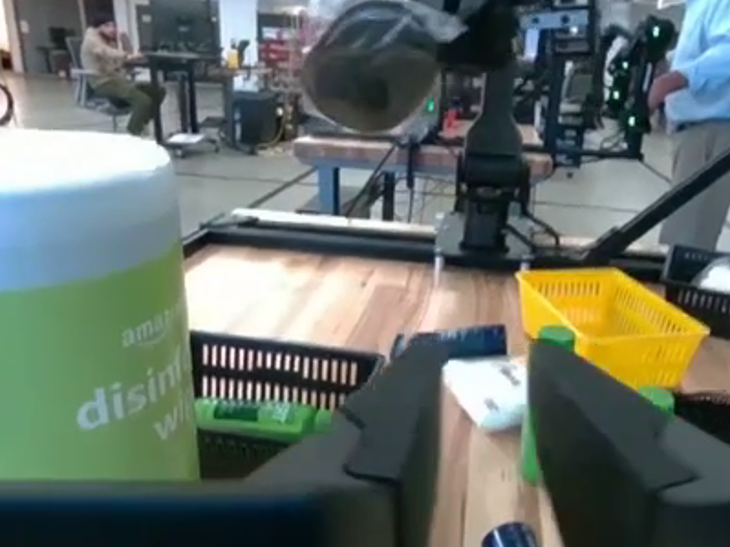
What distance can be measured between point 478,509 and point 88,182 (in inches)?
11.36

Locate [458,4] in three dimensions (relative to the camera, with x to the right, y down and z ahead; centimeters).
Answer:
(6.9, -19.9, 43.0)

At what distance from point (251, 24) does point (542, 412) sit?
5120 millimetres

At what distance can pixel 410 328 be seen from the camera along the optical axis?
2.036 feet

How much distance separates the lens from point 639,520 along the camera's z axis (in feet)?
0.195

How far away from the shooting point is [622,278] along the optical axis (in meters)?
0.604

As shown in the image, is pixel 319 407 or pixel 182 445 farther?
pixel 319 407

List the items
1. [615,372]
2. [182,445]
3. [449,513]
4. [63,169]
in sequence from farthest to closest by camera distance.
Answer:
[615,372] > [449,513] > [182,445] > [63,169]

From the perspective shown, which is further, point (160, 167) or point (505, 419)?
point (505, 419)

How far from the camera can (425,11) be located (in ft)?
1.376

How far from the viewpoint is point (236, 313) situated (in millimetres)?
644

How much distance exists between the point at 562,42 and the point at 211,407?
35.6 cm

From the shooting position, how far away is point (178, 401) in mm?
249

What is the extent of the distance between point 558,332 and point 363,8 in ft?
0.848

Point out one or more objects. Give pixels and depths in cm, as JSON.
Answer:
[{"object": "tall white-and-green canister", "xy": [22, 319], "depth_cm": 19.9}, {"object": "person", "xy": [712, 63], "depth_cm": 171.9}]

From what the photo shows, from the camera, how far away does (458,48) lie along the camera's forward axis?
0.415 m

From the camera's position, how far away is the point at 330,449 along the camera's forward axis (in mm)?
67

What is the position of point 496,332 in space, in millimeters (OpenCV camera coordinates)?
(127, 56, 557)
